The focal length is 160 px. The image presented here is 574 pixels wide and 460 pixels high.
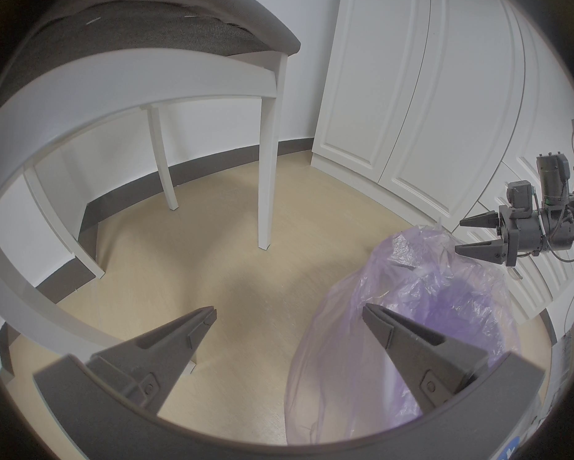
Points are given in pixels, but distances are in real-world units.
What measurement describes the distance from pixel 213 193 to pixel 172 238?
250 mm

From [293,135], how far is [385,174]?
0.622 metres

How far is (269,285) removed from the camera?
35.8cm

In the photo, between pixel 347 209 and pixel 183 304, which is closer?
pixel 183 304

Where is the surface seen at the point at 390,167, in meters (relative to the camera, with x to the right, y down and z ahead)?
(0.443, -0.265, 0.583)

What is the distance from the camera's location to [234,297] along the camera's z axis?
32.5cm

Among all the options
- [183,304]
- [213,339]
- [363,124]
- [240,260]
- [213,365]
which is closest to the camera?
[213,365]

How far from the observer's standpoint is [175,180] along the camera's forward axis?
57.8 centimetres

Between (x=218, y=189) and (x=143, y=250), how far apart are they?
14.33 inches

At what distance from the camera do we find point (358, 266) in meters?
0.431

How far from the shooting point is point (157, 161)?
1.211ft

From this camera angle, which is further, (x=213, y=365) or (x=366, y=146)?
(x=366, y=146)

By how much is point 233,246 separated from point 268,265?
11.2cm

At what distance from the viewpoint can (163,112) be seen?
395mm

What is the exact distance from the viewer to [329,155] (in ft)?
2.506

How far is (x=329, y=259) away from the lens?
0.436 metres

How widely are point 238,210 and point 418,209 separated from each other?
741 millimetres

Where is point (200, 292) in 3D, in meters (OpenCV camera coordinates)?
(-0.194, 0.141, 0.318)

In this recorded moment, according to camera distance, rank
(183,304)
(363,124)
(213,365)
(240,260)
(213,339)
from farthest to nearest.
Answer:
(363,124), (240,260), (183,304), (213,339), (213,365)

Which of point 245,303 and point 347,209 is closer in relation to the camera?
point 245,303

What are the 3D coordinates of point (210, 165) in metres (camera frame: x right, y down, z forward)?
(-0.355, -0.298, 0.666)

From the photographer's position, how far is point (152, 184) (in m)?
0.506

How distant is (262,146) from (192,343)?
0.271 meters
